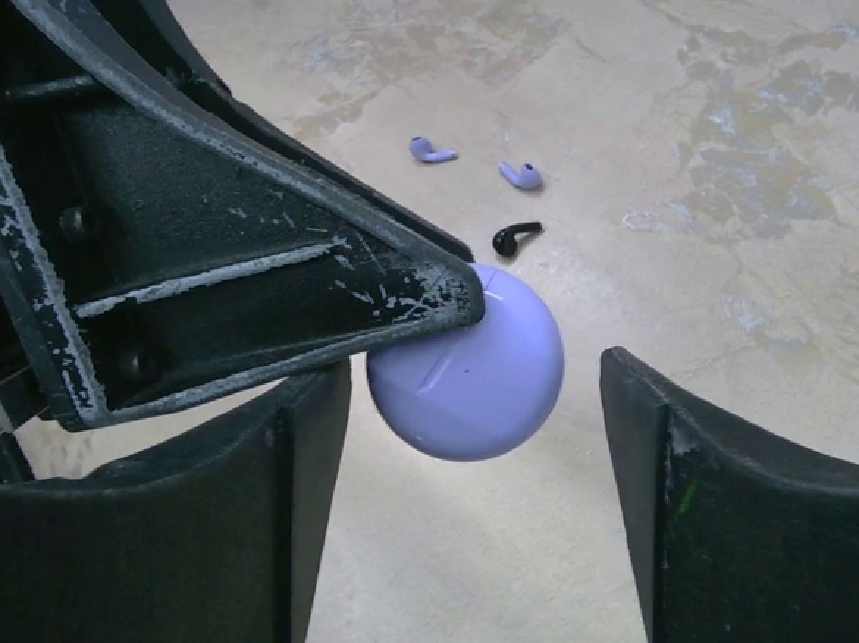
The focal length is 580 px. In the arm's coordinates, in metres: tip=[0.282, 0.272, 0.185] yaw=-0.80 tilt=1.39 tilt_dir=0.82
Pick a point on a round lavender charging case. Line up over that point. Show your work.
Round lavender charging case: pixel (464, 394)
Going straight down, the gripper lands at: (475, 359)
Offset right in the picture: about -0.001 m
Offset up in the picture: about -0.012 m
Picture right, in the arm's axes = (cos(yaw), sin(yaw)) = (cos(-0.80), sin(-0.80)) = (0.697, -0.717)
Picture up, in the arm's axes = (-sin(yaw), cos(yaw)) = (0.717, 0.697)
Move = offset right * picture right + offset up * picture up = -0.001 * (0.697, -0.717) + (-0.012) * (0.717, 0.697) = (-0.009, -0.008) m
Target = tip + move = (0.282, 0.272) + (-0.009, -0.008) = (0.273, 0.264) m
Length of the move = sqrt((-0.009)^2 + (-0.008)^2) = 0.012 m
Lined up before moving (within 0.02 m)? 0.012 < 0.02, so yes
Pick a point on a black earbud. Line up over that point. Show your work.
Black earbud: pixel (504, 242)
Going straight down, the gripper lands at: (475, 359)
Offset right in the picture: about -0.022 m (as if seen from straight overhead; perspective puts the point's pixel right of the landing spot)
Offset up in the picture: about 0.137 m
Picture right, in the arm's axes = (cos(yaw), sin(yaw)) = (cos(-0.80), sin(-0.80)) = (0.697, -0.717)
Picture up, in the arm's axes = (-sin(yaw), cos(yaw)) = (0.717, 0.697)
Move = offset right * picture right + offset up * picture up = -0.022 * (0.697, -0.717) + 0.137 * (0.717, 0.697) = (0.083, 0.111) m
Target = tip + move = (0.282, 0.272) + (0.083, 0.111) = (0.365, 0.383) m
Length of the move = sqrt(0.083^2 + 0.111^2) = 0.139 m
Lined up before moving (within 0.02 m)? 0.139 >= 0.02, so no
